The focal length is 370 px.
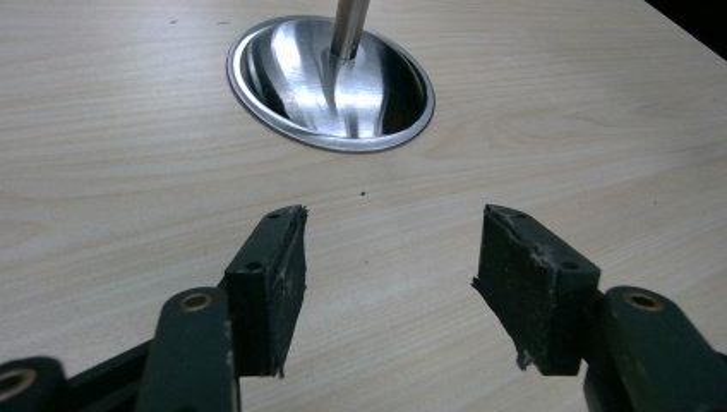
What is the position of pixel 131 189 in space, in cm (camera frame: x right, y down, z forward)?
(-11.2, -0.8, 17.8)

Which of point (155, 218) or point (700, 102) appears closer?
point (155, 218)

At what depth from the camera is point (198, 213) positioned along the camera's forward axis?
180 mm

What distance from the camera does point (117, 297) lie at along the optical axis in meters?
0.150

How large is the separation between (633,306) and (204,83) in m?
0.241

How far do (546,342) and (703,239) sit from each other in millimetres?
288

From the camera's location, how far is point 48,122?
188 millimetres

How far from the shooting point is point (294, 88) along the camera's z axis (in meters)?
0.241

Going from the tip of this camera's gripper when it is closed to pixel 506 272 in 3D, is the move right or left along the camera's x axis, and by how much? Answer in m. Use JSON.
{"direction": "right", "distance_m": 0.025}

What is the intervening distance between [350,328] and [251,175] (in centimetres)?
9.6

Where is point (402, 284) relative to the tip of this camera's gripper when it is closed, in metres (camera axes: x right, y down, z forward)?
(0.010, 0.031, 0.073)

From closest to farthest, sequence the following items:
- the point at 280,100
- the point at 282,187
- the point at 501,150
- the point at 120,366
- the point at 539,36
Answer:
the point at 120,366 → the point at 282,187 → the point at 280,100 → the point at 501,150 → the point at 539,36

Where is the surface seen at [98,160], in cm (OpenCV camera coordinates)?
(-13.1, -2.3, 18.3)

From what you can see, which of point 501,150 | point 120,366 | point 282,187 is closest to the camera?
point 120,366

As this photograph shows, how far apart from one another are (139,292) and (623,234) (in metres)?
0.286

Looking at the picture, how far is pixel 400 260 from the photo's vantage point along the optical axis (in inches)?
7.66

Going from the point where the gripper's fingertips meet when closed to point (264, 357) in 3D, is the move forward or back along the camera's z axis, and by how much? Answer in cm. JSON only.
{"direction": "back", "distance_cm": 4.1}

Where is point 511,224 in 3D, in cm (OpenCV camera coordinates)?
(3.6, 0.4, 9.0)

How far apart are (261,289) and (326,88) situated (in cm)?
20.2

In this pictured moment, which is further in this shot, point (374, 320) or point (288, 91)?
point (288, 91)

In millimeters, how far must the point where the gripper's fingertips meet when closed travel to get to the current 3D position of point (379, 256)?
81

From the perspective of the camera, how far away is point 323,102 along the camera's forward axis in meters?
0.241

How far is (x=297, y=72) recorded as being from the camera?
9.82 inches

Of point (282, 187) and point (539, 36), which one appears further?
point (539, 36)

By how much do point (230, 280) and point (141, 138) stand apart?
16.4 centimetres

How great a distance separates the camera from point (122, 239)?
0.164 meters

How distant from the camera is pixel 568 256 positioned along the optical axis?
0.075 metres
